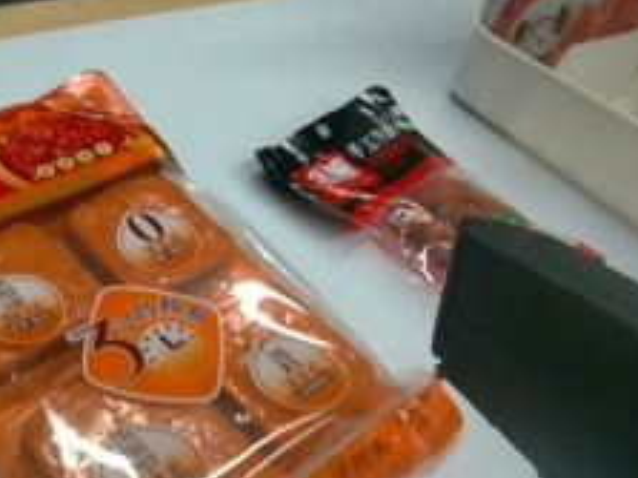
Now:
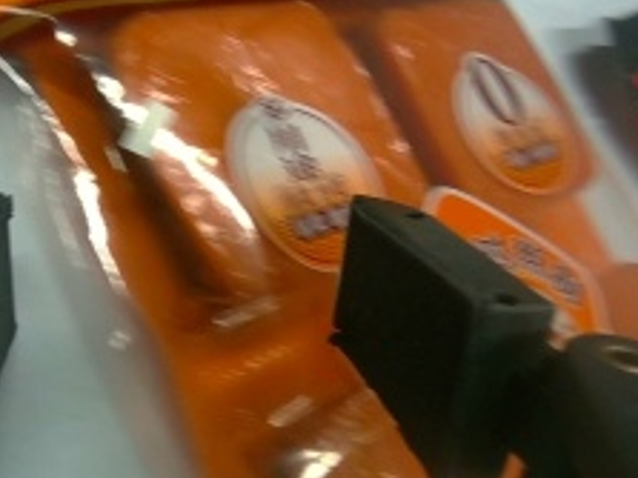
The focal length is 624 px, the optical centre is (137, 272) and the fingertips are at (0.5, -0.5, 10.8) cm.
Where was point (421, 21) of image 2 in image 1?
[98, 206]
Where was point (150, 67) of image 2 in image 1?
out of view
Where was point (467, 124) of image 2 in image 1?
[126, 249]
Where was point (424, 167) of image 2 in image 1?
[99, 279]
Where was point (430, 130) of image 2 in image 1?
[102, 260]
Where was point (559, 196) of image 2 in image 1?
[190, 268]
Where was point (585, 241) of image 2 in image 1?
[212, 287]
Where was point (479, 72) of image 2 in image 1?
[133, 220]
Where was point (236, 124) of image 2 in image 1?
out of view
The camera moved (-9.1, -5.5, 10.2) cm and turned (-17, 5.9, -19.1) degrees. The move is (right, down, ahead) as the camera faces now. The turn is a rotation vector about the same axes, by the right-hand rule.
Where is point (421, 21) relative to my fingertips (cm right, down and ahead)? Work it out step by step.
Same point in image 1: (98, 206)
Lens distortion: small
Without the rotation = (98, 206) rotated by (17, -5.9, 19.1) degrees = (87, -13)
Disparity in x = 87 − 421 = -334 px
Pixels from centre = 87 − 137 = -50 px
Depth = (focal length × move right − pixels from centre × move ahead) ÷ disparity = (624 × (-9.1) − (-50) × 10.2) ÷ (-334) = (-5678.4 − (-510)) ÷ (-334) = -5168.4 ÷ (-334) = 15.5 cm
Right of the camera = (x − centre x) × depth ÷ focal length = (421 − 137) × 15.5 ÷ 624 = 7.1 cm
Down from the camera = (y − centre y) × depth ÷ focal length = (21 − 272) × 15.5 ÷ 624 = -6.2 cm
From the fingertips = (right, down, depth) − fingertips = (7.1, -6.2, 15.5) − (0.5, -0.5, 10.8) = (6.6, -5.7, 4.7) cm
Would the fingertips close on that exact spot? no
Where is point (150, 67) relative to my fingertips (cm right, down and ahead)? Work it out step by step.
Same point in image 1: out of view, so can't triangulate
Estimated depth ≈ 11.4 cm
Right of the camera = (x − centre x) × depth ÷ focal length = (150 − 137) × 11.4 ÷ 624 = 0.2 cm
Down from the camera = (y − centre y) × depth ÷ focal length = (67 − 272) × 11.4 ÷ 624 = -3.7 cm
From the fingertips = (right, down, depth) − fingertips = (0.2, -3.7, 11.4) − (0.5, -0.5, 10.8) = (-0.3, -3.2, 0.6) cm
Would the fingertips close on that exact spot? no
